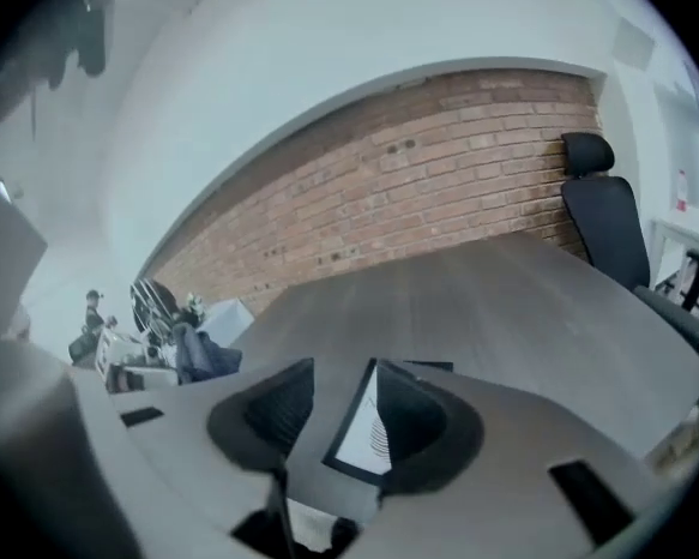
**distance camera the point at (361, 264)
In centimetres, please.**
approximately 84.1 cm

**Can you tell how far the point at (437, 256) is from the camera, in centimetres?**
approximately 67.2 cm

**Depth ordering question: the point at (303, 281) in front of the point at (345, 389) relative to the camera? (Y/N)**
N

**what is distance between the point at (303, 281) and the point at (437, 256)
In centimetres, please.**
approximately 67.0 cm

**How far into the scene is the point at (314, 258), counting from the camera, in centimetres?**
approximately 88.9 cm

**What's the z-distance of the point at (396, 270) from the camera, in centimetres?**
approximately 69.1 cm

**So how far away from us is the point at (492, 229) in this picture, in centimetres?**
approximately 62.8 cm

